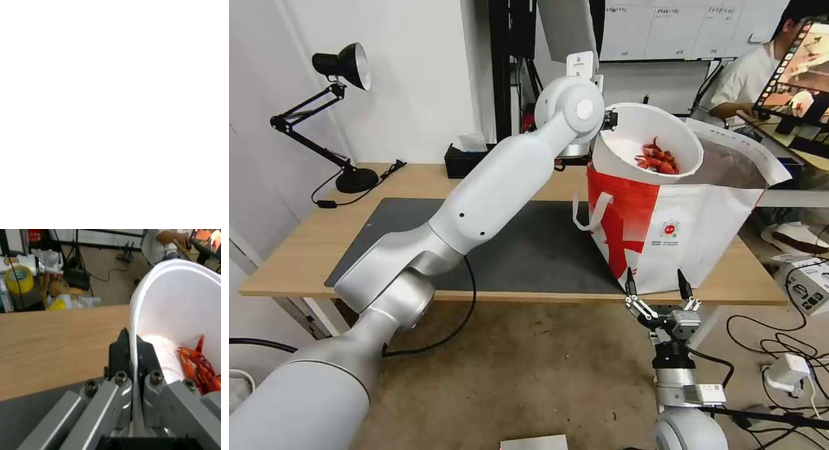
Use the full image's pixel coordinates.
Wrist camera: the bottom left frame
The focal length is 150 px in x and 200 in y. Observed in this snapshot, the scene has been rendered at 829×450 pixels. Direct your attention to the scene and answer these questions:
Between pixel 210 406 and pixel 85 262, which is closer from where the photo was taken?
pixel 210 406

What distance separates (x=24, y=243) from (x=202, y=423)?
75.19 inches

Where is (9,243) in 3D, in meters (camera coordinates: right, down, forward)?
(-0.893, -0.637, 1.332)

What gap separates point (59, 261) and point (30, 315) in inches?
50.89

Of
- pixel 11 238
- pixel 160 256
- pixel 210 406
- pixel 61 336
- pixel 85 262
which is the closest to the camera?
pixel 210 406

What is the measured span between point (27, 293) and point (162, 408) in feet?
2.829

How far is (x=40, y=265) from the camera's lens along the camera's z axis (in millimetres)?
1446

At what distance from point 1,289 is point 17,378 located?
0.474m

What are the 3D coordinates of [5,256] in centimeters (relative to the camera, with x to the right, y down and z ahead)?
(-65.6, -38.6, 94.4)

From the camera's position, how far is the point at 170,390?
0.081m

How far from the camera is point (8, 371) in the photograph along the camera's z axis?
0.442 m

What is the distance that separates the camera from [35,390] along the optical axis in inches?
16.82

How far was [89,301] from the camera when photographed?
6.183 feet

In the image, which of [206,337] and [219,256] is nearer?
[206,337]

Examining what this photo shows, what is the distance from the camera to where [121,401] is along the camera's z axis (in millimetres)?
93

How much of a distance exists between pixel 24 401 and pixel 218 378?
444 millimetres

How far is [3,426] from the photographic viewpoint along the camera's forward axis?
36.7 centimetres

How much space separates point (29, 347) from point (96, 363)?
0.226 metres

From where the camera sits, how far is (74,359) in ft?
1.673

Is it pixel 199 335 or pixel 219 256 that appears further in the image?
pixel 219 256

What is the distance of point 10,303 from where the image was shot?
0.785m

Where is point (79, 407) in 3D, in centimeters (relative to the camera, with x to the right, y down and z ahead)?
(-1.7, 2.8, 8.3)

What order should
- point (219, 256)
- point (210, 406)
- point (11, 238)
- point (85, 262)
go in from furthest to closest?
point (85, 262) > point (11, 238) > point (219, 256) > point (210, 406)
